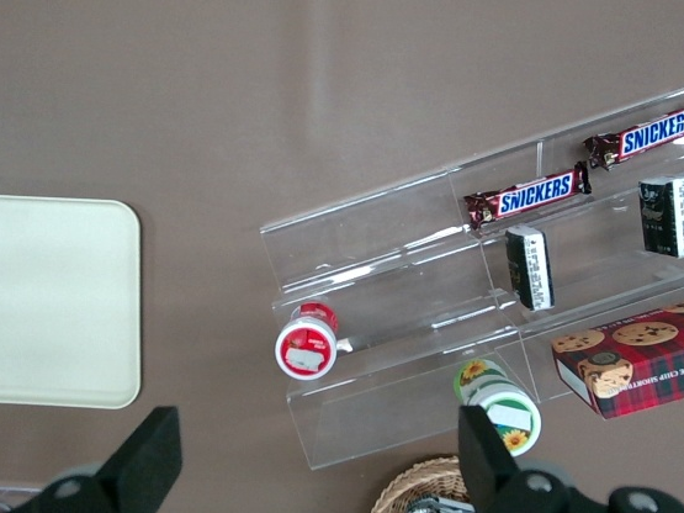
[request] Please report the distance between the lens and the spot at pixel column 648, row 222.
A. 21.8 cm
B. 44.7 cm
[reply] B
[request] Please report the distance between the lens and the spot at pixel column 461, row 31.
A. 12.3 cm
B. 55.0 cm
C. 26.0 cm
[reply] B
[request] Please report the distance between the lens and the spot at pixel column 466, row 148.
A. 56.4 cm
B. 29.6 cm
[reply] A
[request] Please report the distance between the lens and the spot at pixel column 653, row 153.
A. 21.1 cm
B. 33.4 cm
C. 53.1 cm
[reply] C
[request] Please report the distance between the lens and the spot at pixel column 83, row 138.
A. 28.7 cm
B. 120.9 cm
C. 59.0 cm
[reply] C
[request] Please report the distance between the lens and the spot at pixel column 546, row 266.
A. 43.4 cm
B. 84.9 cm
[reply] A
[request] Tell me how far it is between the spot at pixel column 466, row 148 and the spot at pixel column 546, row 266.
A. 12.7 cm
B. 19.1 cm
[reply] B
